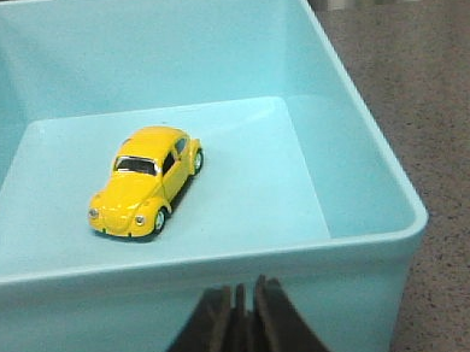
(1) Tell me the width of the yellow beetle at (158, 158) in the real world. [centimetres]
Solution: It's about 4.4 centimetres across.
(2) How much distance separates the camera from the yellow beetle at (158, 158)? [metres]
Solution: I'd say 0.371 metres.
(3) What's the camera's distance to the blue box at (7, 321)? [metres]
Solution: Roughly 0.212 metres from the viewpoint.
